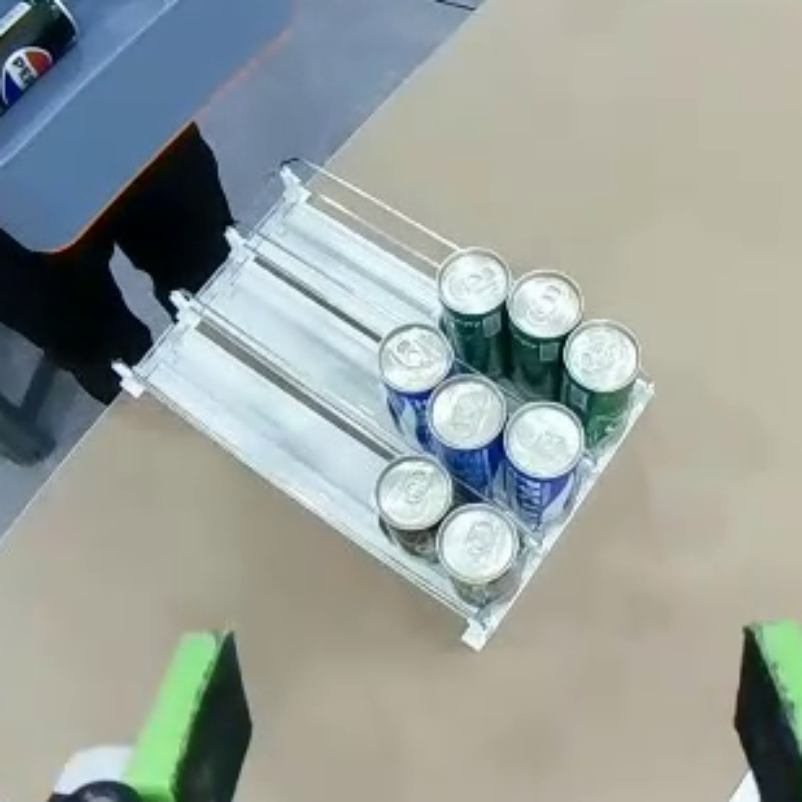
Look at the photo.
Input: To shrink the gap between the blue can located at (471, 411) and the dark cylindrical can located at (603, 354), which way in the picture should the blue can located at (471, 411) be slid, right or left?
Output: Right.
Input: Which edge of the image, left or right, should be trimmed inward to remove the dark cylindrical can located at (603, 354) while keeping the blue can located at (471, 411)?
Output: Right.
